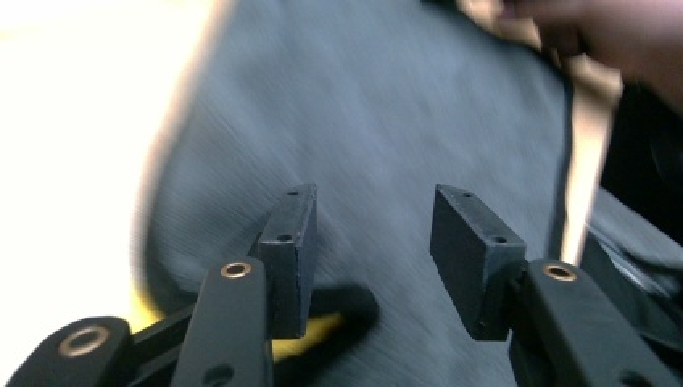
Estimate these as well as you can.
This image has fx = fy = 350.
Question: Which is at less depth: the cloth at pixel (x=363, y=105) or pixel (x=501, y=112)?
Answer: the cloth at pixel (x=363, y=105)

